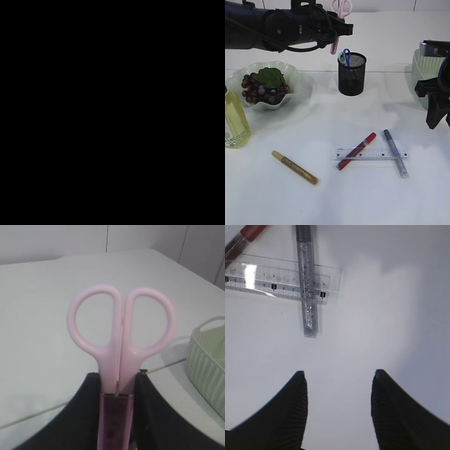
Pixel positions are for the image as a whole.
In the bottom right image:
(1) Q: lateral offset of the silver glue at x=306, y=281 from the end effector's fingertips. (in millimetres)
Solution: 29 millimetres left
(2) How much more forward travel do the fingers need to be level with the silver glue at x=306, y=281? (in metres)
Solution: 0.127 metres
